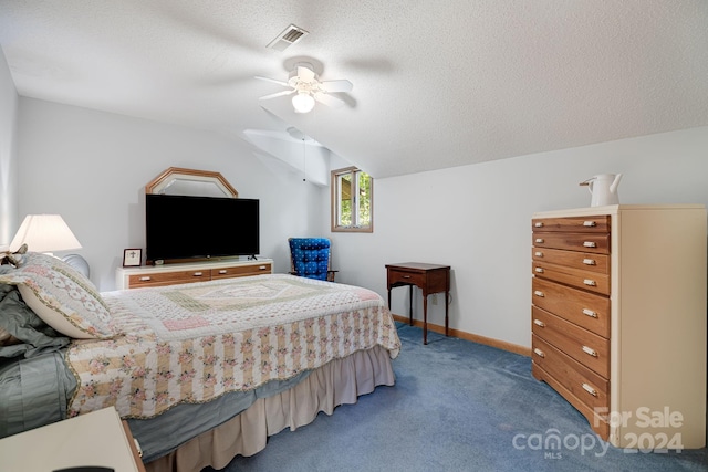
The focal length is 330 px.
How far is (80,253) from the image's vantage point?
138 inches

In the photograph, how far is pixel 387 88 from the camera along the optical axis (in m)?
2.79

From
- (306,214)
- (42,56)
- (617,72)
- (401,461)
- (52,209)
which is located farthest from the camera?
(306,214)

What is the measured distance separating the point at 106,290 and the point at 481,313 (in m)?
4.14

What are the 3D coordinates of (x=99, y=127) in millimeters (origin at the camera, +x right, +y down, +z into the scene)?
(-2793, -1188, 3590)

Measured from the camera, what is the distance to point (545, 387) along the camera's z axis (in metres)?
2.51

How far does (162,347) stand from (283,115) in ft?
9.23

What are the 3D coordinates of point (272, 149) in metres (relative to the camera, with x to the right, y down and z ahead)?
(-1.19, -1.26, 4.79)

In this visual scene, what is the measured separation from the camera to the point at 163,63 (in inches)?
101

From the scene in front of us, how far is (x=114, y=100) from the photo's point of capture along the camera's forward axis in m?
3.30

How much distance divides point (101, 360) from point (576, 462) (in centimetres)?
235

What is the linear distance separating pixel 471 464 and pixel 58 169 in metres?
4.43

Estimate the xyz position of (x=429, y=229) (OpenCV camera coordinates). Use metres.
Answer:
(0.92, -0.08, 3.96)

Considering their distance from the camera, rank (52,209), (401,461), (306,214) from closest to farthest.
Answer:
(401,461) → (52,209) → (306,214)

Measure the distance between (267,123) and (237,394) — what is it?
334 cm

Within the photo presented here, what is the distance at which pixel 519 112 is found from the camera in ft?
8.66

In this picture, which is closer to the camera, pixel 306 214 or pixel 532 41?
pixel 532 41

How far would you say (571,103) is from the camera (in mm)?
2408

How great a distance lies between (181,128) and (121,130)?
65 cm

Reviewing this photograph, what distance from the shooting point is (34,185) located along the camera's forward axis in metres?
3.26

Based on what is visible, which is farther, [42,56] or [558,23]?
[42,56]

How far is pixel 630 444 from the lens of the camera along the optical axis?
1835 millimetres
